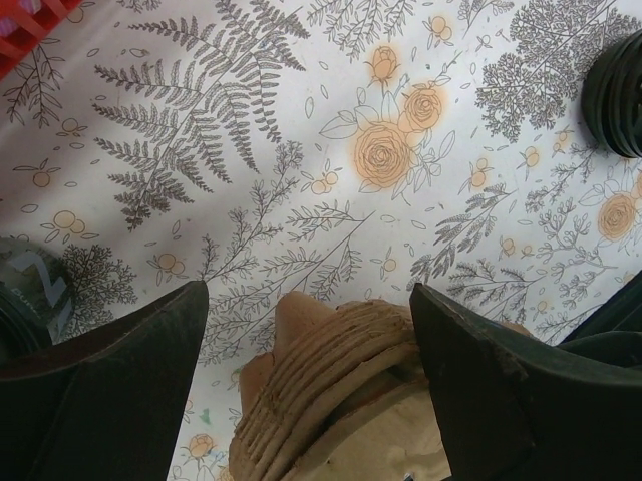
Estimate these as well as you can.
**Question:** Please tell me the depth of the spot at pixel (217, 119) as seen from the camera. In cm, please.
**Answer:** 22.9 centimeters

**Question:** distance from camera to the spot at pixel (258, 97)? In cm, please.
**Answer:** 23.2 centimeters

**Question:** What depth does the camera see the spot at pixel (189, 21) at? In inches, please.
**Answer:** 8.4 inches

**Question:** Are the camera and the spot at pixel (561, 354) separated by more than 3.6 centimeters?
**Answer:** Yes

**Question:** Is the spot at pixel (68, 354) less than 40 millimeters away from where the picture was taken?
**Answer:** No

